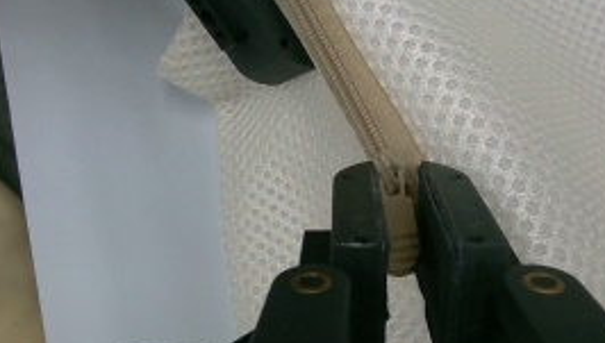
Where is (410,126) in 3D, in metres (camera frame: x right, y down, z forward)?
(0.021, -0.009, 0.095)

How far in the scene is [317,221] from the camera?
14.3cm

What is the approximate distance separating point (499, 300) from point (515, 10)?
0.109m

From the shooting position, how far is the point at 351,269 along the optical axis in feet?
0.242

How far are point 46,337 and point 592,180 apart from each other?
174mm

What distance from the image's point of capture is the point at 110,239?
0.176 meters

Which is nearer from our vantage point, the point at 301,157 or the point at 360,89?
the point at 360,89

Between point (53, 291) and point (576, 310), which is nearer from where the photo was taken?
point (576, 310)

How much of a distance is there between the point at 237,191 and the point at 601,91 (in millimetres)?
119

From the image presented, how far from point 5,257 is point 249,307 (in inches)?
5.87

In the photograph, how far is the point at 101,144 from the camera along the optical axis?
186 mm

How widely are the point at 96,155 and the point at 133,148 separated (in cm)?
1.4

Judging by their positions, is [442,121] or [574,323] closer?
[574,323]

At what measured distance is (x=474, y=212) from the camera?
0.253 ft

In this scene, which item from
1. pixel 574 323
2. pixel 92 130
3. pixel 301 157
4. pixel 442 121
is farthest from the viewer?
pixel 92 130

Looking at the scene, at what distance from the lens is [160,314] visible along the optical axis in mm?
166

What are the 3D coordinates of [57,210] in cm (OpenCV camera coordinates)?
(-8.5, 1.4, 18.2)

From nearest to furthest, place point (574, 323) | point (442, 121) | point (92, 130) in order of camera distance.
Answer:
1. point (574, 323)
2. point (442, 121)
3. point (92, 130)

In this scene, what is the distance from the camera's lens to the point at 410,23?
0.097m

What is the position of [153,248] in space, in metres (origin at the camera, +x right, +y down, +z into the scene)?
(-0.050, 0.026, 0.173)

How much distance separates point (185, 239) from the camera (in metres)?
0.172

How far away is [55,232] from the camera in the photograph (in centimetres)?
18.0

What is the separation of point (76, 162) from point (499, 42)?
0.491 ft
